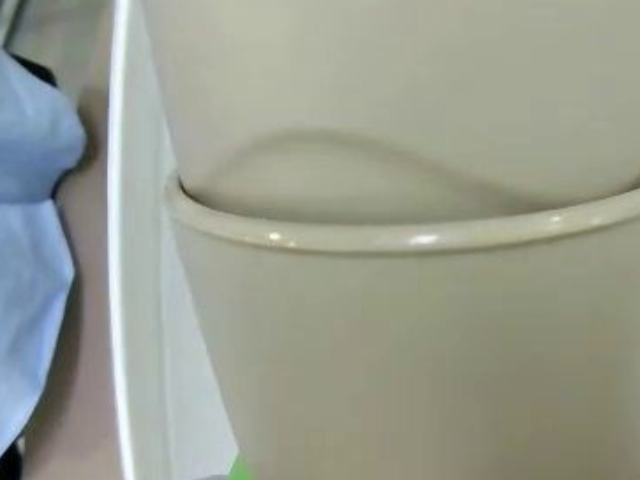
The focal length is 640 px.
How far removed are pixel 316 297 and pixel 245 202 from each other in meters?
0.013

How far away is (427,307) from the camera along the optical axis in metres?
0.062

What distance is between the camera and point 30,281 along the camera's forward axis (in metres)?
0.485

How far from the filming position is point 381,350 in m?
0.066

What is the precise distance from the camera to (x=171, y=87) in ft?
0.226

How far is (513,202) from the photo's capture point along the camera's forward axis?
0.196 ft

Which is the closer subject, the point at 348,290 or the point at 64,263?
the point at 348,290

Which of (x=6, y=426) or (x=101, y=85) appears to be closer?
(x=6, y=426)

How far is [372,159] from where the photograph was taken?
6.0 cm

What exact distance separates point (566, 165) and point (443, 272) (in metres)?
0.016

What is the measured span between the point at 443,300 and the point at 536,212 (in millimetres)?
13

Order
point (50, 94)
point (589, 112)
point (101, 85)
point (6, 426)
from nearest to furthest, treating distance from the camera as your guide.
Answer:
1. point (589, 112)
2. point (6, 426)
3. point (50, 94)
4. point (101, 85)

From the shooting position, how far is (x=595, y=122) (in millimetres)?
57

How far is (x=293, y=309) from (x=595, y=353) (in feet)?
0.110

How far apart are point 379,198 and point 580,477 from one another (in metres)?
0.046

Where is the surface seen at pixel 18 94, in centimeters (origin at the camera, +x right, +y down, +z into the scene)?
(-24.5, -11.4, 47.0)

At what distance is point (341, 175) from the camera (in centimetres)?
6.1

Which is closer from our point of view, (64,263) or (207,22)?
(207,22)

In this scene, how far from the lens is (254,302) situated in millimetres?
69

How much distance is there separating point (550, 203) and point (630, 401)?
3.1 cm

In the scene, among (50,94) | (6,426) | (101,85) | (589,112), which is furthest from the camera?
(101,85)

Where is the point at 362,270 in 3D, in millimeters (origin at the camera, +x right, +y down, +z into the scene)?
(4, 3, 62)

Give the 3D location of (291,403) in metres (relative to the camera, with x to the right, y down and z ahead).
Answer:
(-0.004, 0.019, 0.074)
